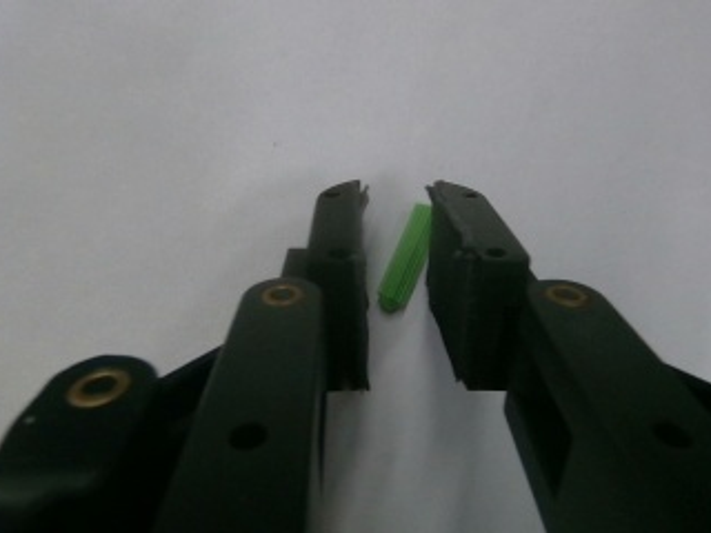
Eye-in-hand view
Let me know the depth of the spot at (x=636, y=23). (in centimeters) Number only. 13.1
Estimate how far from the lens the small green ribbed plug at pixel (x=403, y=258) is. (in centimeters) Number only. 11.1
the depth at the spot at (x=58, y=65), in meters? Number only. 0.115
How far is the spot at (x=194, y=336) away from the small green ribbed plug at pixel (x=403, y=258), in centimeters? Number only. 4.9
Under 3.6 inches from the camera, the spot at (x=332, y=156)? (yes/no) No.
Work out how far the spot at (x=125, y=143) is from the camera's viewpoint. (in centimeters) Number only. 11.3
